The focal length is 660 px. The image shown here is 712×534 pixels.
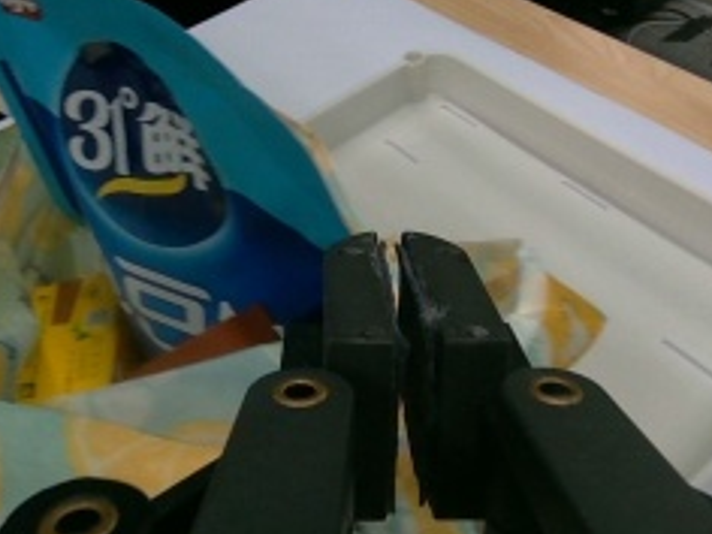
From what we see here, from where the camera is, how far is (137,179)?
195mm

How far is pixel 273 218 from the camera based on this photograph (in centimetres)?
17.6

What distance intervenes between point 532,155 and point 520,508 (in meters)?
0.405

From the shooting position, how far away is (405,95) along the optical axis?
49.1 centimetres

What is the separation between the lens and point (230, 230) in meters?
0.188

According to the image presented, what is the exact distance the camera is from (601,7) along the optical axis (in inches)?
64.52

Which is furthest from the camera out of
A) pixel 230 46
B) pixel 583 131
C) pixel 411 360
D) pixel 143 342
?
pixel 230 46

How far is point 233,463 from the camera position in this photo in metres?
0.062

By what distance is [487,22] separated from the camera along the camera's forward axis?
599 mm

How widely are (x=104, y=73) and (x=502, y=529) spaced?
157mm

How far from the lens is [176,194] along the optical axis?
0.191 meters

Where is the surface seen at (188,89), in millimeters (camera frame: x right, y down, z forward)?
(-42, -45, 165)

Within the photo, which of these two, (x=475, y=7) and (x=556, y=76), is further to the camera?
(x=475, y=7)

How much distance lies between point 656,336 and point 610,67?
0.279 meters

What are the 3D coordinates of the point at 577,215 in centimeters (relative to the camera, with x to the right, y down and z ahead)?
(13.9, -3.2, 41.3)

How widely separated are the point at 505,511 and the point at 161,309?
170 millimetres

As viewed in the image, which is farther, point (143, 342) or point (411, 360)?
point (143, 342)
